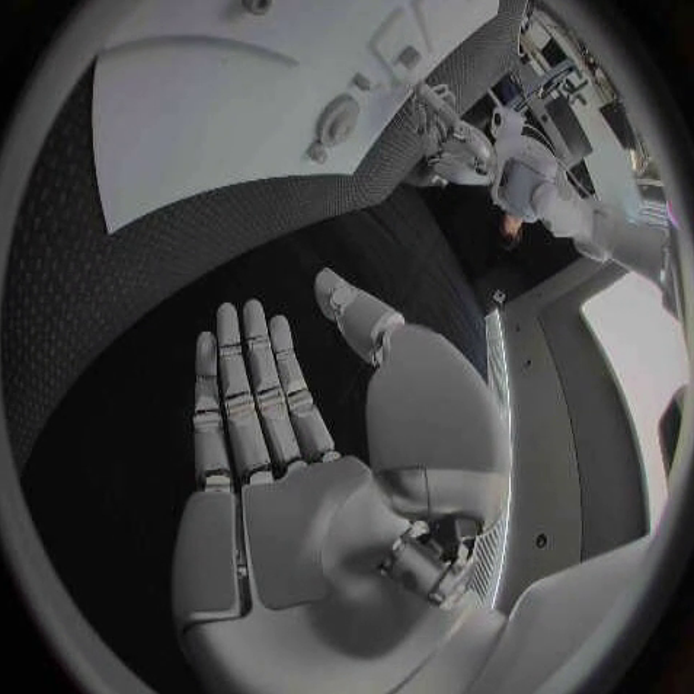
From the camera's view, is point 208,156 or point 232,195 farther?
point 232,195

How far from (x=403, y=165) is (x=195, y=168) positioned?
651mm

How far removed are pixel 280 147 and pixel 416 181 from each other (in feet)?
5.215

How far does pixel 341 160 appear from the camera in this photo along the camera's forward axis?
0.277 m

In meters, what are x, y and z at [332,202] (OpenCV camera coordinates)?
(-0.032, -0.269, 0.408)

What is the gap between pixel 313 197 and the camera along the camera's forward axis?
321 millimetres

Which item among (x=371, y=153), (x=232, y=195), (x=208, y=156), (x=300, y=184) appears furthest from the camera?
(x=371, y=153)

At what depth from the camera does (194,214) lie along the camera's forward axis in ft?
0.466

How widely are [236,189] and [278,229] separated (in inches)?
6.00

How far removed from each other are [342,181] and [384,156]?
0.144 meters

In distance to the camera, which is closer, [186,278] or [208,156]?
[208,156]

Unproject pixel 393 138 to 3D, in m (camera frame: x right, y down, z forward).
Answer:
(0.106, -0.367, 0.333)

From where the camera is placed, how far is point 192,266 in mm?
195

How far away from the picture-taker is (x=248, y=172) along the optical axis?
159mm

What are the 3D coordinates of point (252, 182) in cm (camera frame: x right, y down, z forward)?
(-10.7, -15.1, 17.7)

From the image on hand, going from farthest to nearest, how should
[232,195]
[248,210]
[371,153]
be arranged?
[371,153]
[248,210]
[232,195]

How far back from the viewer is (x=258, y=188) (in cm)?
19.3

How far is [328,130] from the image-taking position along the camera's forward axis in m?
0.175

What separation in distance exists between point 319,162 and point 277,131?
0.075 meters

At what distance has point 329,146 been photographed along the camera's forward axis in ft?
0.661

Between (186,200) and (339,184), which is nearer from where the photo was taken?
(186,200)

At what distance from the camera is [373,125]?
24.4 centimetres

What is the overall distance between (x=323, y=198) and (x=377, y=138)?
0.146 metres
